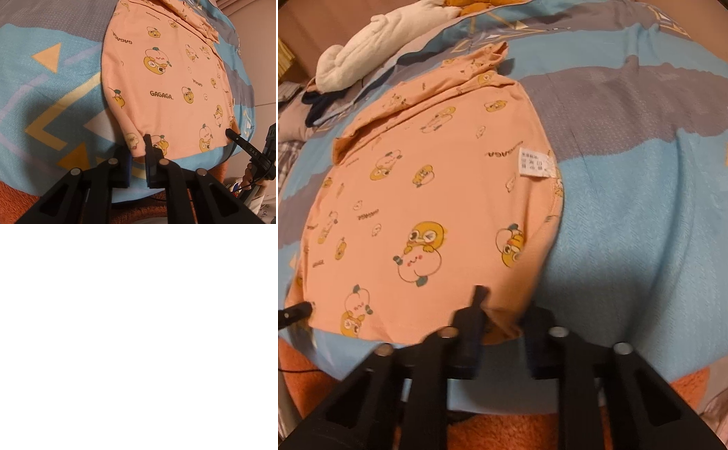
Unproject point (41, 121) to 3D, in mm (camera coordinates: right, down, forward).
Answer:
(-81, 8, 79)

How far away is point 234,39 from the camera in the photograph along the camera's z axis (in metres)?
0.50

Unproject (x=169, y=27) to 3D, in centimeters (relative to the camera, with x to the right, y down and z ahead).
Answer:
(6.3, -16.9, 19.6)

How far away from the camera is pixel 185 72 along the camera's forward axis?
0.590 ft

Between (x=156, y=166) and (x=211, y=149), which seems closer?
(x=156, y=166)

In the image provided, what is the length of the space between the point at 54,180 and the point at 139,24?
8.77 inches

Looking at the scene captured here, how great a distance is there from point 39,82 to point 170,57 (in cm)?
17.4

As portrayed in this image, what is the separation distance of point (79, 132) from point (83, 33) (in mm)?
111

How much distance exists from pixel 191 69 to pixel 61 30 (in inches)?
8.15

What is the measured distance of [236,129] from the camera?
0.23 metres

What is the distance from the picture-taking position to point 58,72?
0.303 ft

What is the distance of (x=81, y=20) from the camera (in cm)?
11.0

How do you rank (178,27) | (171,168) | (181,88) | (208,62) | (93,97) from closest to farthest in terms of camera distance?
(171,168) < (93,97) < (181,88) < (178,27) < (208,62)

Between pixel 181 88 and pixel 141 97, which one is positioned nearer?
pixel 141 97

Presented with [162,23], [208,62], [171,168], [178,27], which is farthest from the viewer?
[208,62]

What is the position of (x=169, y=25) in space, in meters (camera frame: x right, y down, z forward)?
(0.063, -0.175, 0.197)

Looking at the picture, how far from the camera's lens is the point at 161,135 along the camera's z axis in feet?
0.43

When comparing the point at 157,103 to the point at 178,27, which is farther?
the point at 178,27

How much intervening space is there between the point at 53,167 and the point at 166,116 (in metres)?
0.13

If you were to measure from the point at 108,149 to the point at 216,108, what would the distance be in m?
0.22

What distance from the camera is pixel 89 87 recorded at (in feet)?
0.35

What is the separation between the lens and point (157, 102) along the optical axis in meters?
0.14

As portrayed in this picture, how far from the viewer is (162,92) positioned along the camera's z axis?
0.14 metres
